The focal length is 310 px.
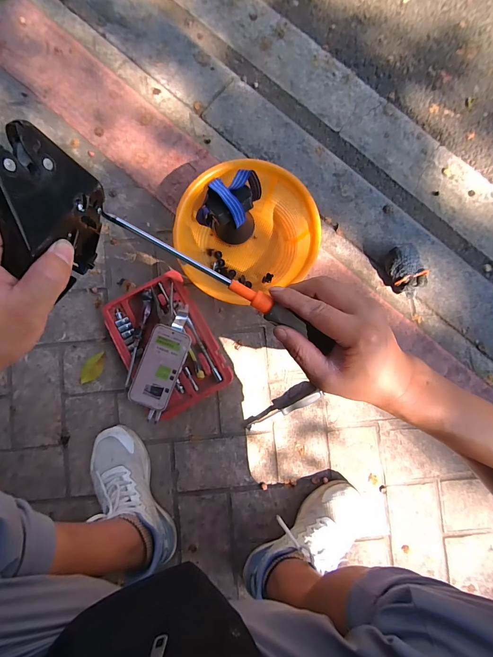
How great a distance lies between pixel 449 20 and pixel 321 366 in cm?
114.7

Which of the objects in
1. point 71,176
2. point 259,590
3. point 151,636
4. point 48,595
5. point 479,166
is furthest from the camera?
point 479,166

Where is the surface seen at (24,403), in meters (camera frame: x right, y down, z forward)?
(-0.461, 0.157, 0.635)

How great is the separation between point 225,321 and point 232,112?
1.577 ft

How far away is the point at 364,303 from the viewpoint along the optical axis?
24.8 cm

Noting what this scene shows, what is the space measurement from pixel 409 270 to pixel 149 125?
0.637 metres

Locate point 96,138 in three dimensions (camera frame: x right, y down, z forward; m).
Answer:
(-0.332, -0.421, 0.675)

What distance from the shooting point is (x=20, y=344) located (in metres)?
0.204

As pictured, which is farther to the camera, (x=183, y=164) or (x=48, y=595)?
(x=183, y=164)

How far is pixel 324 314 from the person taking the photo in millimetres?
244

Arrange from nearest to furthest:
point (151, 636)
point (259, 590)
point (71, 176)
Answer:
point (71, 176) < point (151, 636) < point (259, 590)

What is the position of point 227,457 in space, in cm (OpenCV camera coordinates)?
(-3.8, 26.6, 62.8)

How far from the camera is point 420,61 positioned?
811 millimetres

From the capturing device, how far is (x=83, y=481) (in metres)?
0.622

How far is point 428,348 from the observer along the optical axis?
0.655 m

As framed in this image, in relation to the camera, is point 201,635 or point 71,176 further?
point 201,635

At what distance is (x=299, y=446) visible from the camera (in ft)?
2.078

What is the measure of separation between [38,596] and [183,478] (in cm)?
33.5

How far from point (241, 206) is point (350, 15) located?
2.452 ft

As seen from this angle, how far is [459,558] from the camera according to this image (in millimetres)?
636

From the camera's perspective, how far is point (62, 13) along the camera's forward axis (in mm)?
709

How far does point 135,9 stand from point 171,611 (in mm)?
1131

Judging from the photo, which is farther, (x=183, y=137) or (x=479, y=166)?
(x=479, y=166)
